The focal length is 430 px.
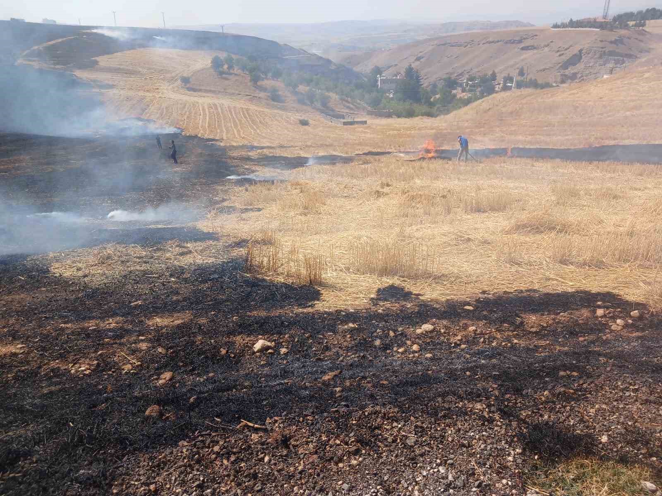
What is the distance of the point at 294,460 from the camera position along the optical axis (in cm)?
314

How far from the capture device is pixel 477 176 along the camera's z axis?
1526cm

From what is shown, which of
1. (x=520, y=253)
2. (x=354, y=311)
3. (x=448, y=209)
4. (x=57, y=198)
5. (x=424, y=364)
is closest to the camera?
(x=424, y=364)

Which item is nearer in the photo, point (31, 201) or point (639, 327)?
point (639, 327)

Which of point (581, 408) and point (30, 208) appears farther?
point (30, 208)

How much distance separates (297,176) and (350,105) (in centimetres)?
4880

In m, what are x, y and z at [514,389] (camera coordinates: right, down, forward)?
(1.61, 1.24, 3.79)

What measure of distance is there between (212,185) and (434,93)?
64.3 metres

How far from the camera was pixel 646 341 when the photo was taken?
4520 millimetres

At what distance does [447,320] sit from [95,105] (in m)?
42.4

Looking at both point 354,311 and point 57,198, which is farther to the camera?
point 57,198

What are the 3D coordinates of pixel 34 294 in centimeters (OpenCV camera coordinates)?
(-418, 65, 609)

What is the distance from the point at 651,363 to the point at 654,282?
2020 mm

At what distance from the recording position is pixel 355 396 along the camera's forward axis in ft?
12.4

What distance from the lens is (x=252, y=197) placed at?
489 inches

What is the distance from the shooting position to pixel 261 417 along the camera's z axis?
11.7 feet

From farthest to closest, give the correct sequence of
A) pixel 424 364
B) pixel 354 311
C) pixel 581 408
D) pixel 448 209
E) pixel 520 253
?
pixel 448 209, pixel 520 253, pixel 354 311, pixel 424 364, pixel 581 408

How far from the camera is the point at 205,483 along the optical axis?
297 centimetres

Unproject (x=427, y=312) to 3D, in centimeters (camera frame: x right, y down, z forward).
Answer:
(118, 79, 530)

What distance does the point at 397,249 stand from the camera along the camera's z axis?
694 cm

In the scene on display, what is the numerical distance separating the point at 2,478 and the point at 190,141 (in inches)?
1073

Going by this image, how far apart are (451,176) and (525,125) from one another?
22296 millimetres

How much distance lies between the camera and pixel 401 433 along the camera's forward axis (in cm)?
335
